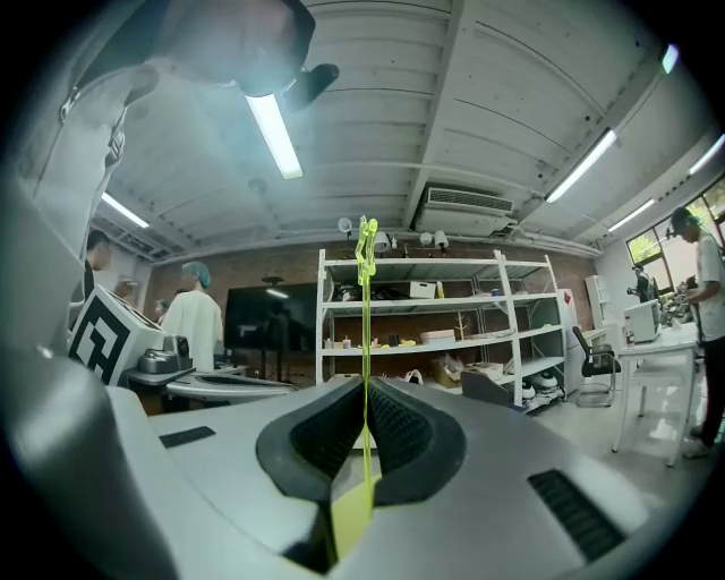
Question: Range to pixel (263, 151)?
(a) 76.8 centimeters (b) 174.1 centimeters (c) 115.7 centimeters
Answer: b

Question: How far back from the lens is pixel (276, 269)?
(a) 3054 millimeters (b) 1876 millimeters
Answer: a

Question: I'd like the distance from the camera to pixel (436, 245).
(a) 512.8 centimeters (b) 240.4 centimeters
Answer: b

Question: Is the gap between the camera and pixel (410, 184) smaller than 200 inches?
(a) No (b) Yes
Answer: b

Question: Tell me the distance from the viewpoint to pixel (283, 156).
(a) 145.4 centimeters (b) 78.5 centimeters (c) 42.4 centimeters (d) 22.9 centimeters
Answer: a

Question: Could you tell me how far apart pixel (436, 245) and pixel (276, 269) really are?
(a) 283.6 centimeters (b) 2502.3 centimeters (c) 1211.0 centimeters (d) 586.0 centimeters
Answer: a

